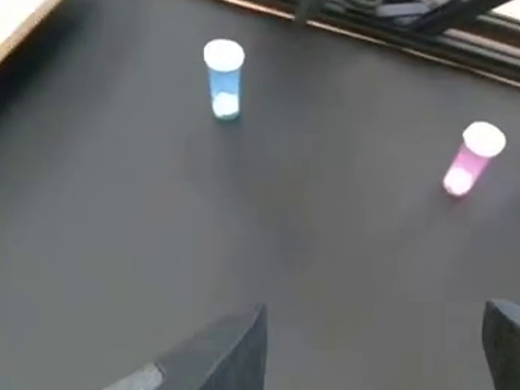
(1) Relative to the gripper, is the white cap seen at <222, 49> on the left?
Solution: yes
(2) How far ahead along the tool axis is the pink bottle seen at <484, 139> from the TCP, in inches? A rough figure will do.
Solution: 10
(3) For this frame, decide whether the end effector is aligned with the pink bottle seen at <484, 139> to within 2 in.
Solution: no
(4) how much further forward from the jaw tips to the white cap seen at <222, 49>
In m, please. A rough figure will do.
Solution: 0.29
